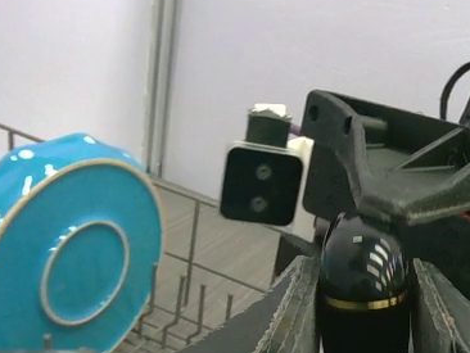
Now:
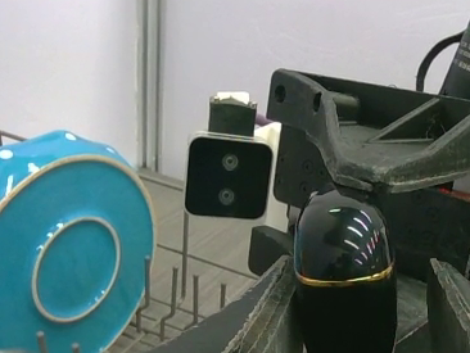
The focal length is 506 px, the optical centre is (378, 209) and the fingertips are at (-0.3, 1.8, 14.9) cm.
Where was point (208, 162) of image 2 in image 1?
[243, 171]
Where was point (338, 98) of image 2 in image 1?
[367, 122]
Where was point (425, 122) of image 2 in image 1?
[448, 151]
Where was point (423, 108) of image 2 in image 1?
[446, 138]
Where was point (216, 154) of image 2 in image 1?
[251, 164]
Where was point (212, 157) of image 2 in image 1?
[247, 166]
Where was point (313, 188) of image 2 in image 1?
[340, 204]
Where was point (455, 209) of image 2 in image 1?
out of view
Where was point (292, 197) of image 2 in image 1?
[319, 209]
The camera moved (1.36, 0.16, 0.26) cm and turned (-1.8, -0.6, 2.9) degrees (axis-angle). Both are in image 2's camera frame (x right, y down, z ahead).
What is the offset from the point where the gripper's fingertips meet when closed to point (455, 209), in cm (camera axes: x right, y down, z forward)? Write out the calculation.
In image 1: out of view, so can't triangulate
Depth by eye: about 19.0 cm
Right of the camera = (x - centre x) * depth / focal length = (455 - 378) * 19.0 / 506 = 2.9 cm
Down from the camera = (y - centre y) * depth / focal length = (209 - 209) * 19.0 / 506 = 0.0 cm
Offset = (right, down, depth) - fingertips = (2.9, 0.0, 19.0) - (-0.3, 1.8, 14.9) = (3.2, -1.8, 4.1) cm
Between the fingers? no
